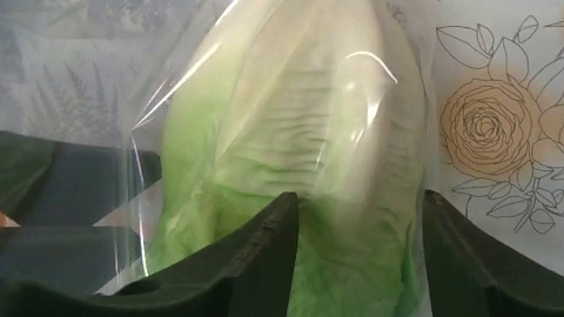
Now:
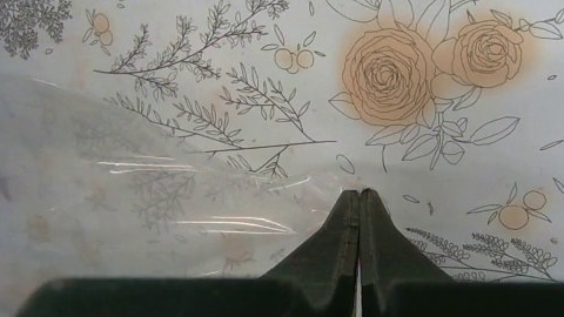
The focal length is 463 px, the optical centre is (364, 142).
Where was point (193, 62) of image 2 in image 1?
hidden
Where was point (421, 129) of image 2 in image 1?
[512, 190]
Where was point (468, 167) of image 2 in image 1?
[555, 240]
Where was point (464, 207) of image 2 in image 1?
hidden
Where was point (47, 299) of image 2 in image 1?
on the gripper
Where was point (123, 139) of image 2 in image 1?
hidden
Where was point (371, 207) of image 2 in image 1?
on the gripper
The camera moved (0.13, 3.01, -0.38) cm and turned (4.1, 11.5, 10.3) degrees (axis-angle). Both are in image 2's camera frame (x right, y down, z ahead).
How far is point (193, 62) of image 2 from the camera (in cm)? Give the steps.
In image 1: hidden, so can't triangulate
Depth by eye ~ 22.1 cm
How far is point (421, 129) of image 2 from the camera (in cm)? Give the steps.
In image 1: (512, 190)
Lens distortion: small
Without the rotation = (512, 190) rotated by (-4.1, -11.5, -10.3) degrees = (424, 203)
Disparity in y = 203 - 129 = 74 px
Pixels from centre = 203 - 142 = 61 px
Depth = (focal length * move down - pixels from centre * move ahead) / disparity = (463 * 3.01 - 61 * (-0.38)) / 74 = (1393.63 - (-23.18)) / 74 = 1416.81 / 74 = 19.1 cm
